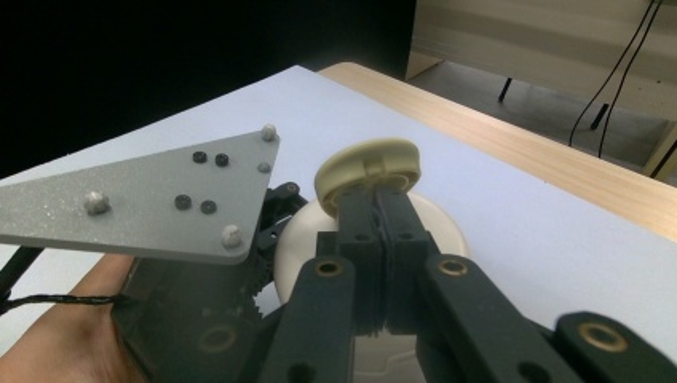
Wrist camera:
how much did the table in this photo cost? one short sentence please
i can't tell what the table cost from a photo.
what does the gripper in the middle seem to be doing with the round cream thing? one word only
holding
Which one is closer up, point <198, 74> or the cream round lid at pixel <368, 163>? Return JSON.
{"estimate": "cream round lid at pixel <368, 163>"}
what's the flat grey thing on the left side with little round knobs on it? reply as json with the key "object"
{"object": "flat grey plate with small round knobs"}
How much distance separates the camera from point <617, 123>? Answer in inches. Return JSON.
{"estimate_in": 59.6}
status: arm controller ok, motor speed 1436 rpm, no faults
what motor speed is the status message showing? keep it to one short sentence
the motor speed is 1436 rpm.
